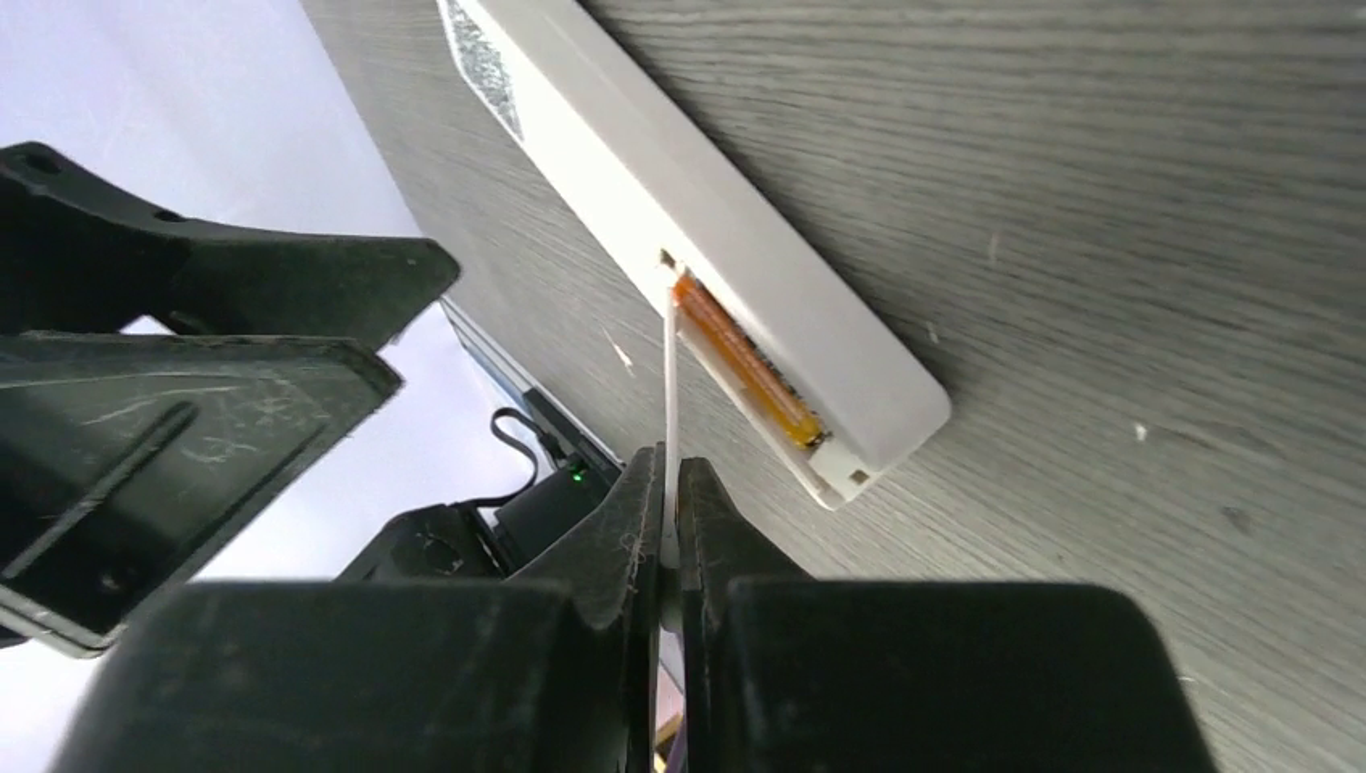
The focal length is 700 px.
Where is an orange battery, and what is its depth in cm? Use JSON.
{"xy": [699, 306], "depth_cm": 13.7}
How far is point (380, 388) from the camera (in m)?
0.141
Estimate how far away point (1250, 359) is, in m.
0.078
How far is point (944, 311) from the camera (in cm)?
11.4
